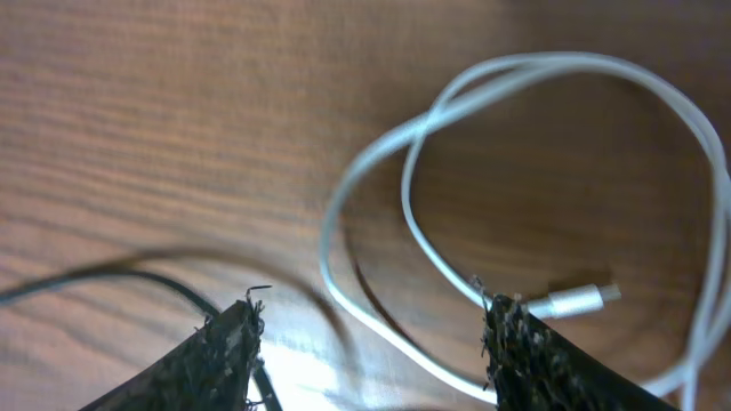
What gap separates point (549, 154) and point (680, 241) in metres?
0.059

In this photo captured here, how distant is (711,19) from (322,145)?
0.519 ft

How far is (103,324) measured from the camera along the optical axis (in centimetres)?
16.1

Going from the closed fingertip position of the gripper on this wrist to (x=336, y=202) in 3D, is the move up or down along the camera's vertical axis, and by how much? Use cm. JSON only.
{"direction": "up", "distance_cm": 3.5}

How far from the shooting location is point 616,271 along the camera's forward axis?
0.142 m

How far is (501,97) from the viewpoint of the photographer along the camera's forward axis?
14.8 centimetres

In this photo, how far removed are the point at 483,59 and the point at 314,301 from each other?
0.395 feet

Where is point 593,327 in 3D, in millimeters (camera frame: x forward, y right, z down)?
(143, 90, 48)

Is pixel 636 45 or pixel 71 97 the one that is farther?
pixel 71 97

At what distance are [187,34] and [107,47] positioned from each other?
0.124 feet

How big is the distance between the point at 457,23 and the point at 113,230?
0.171 metres

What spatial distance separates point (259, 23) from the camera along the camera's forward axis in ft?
0.519

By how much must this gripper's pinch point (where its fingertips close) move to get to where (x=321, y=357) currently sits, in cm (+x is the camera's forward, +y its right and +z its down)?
(5.7, -1.6, 2.9)

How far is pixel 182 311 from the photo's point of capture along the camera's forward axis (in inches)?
6.20

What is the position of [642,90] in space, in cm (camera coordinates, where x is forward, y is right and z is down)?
(14.4, 11.0, -4.4)

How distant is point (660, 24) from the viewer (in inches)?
5.65

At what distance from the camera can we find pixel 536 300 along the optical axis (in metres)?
0.145

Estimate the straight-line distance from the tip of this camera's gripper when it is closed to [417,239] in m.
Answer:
0.061

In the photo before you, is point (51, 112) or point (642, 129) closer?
point (642, 129)

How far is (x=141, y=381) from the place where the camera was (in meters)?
0.060

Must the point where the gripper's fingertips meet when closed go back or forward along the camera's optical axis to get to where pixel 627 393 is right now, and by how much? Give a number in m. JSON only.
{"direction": "back", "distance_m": 0.041}

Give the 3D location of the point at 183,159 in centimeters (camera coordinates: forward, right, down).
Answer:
(15.9, -7.7, -1.9)

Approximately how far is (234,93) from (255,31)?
28 millimetres

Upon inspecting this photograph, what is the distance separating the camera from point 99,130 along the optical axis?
163 mm
